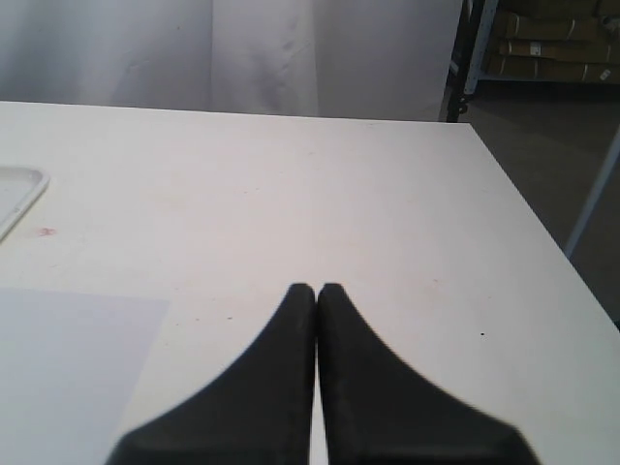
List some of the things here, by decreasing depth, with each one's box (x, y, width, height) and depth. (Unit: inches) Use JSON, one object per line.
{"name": "brown cardboard box", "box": [487, 54, 133, 29], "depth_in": 129.7}
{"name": "brown cardboard box", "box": [492, 35, 128, 30], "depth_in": 123.1}
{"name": "brown cardboard box", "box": [493, 11, 106, 31], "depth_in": 122.9}

